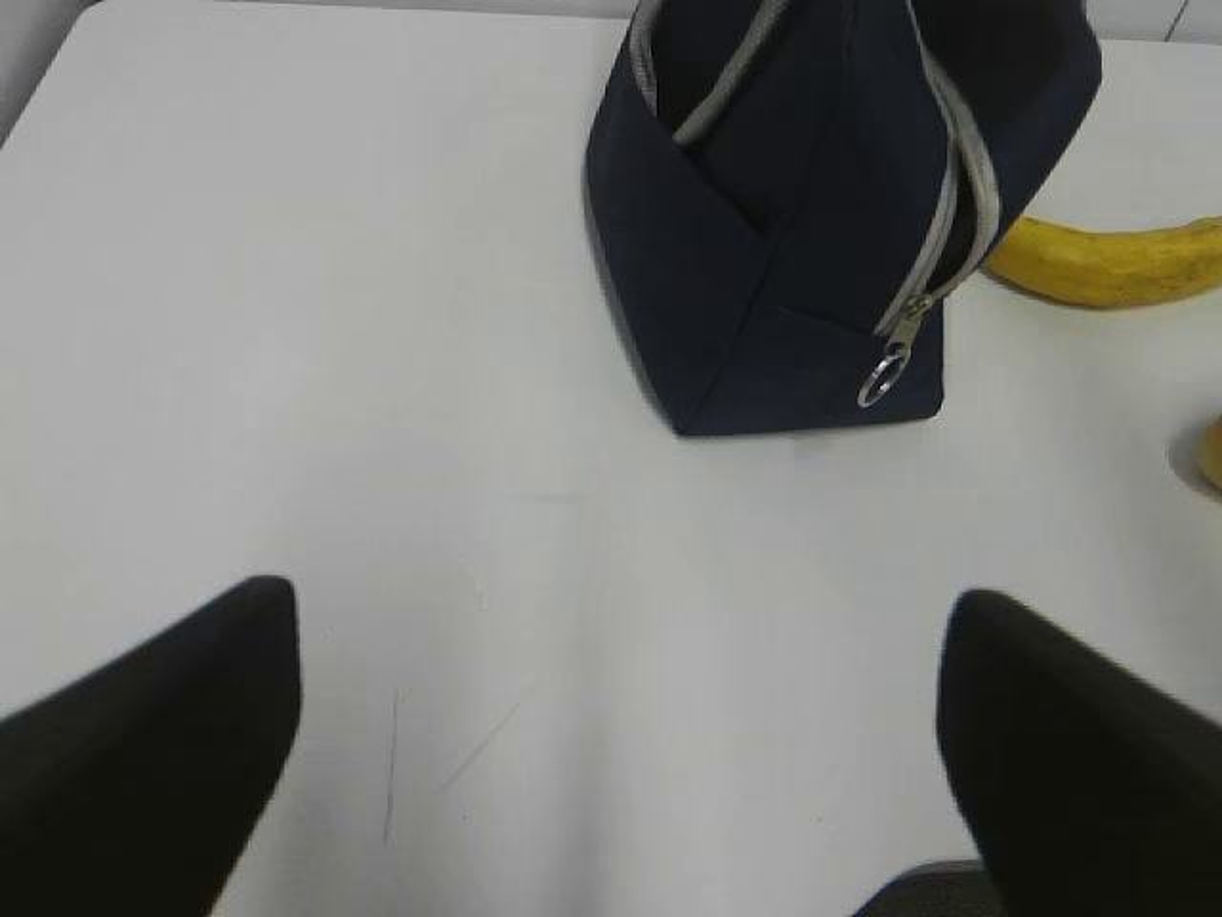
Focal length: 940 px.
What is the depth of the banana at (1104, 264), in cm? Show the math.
Actual size ~ 3.9 cm
Opposite edges: (1104, 234), (1104, 308)
Apparent size = 308 - 234 = 74 px
Depth = focal length * actual size / apparent size = 940 * 3.9 / 74 = 49.5 cm
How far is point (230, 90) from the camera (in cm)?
60.3
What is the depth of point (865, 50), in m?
0.314
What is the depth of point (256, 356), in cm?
46.4
